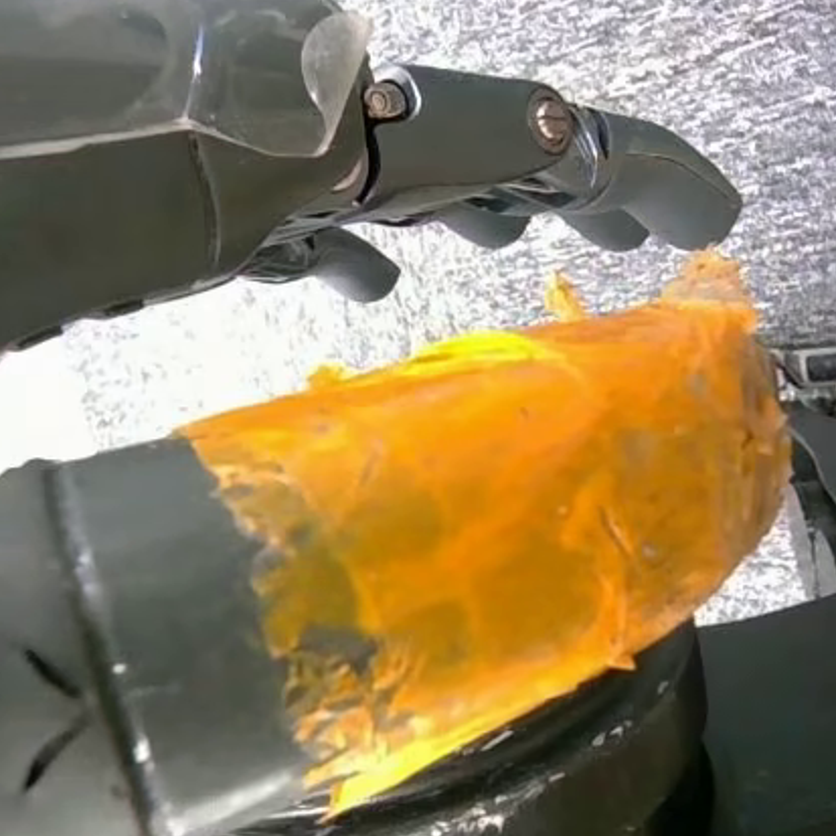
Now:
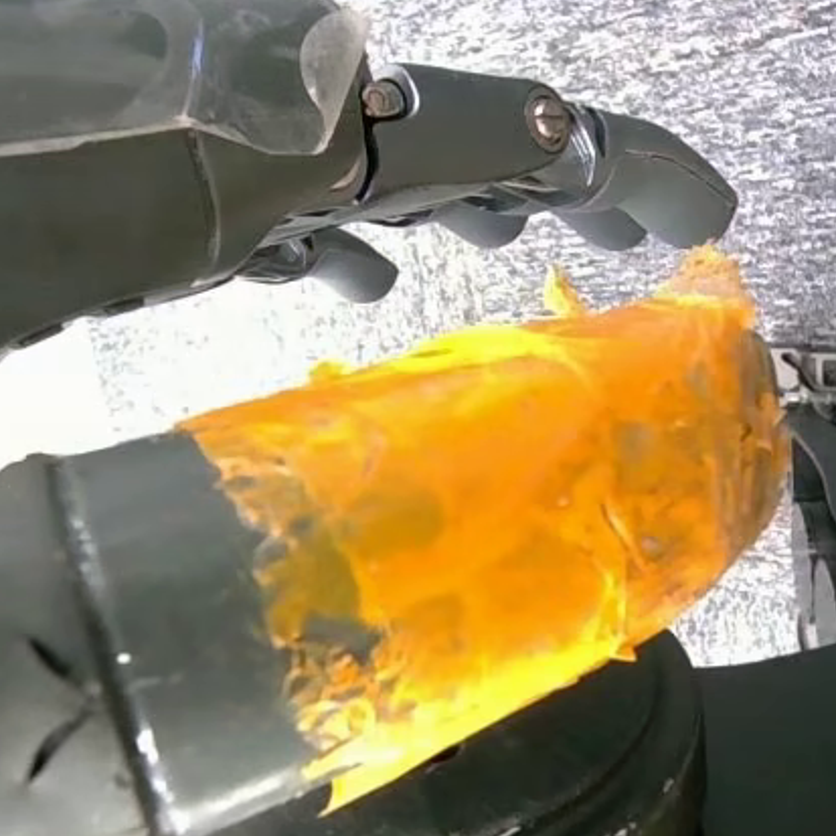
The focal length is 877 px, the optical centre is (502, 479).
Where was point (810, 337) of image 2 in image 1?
[791, 336]
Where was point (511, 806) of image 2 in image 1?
hidden
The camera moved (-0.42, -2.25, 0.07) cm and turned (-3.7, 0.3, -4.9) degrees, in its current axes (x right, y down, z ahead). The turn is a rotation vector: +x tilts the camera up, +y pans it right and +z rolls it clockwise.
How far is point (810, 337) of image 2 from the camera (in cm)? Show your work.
Match in image 1: (791, 336)
Lens distortion: small
Without the rotation = (791, 336) rotated by (3.7, -0.3, 4.9) degrees = (803, 303)
Disparity in y = 303 − 337 = -34 px
Pixels from centre = 303 − 479 = -176 px
Depth = (focal length × move down − pixels from centre × move ahead) / disparity = (877 × (-2.25) − (-176) × 0.07) / (-34) = (-1973.25 − (-12.32)) / (-34) = -1960.93 / (-34) = 57.7 cm
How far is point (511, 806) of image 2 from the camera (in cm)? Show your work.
Match in image 1: hidden, so can't triangulate
Estimated depth ≈ 12.8 cm
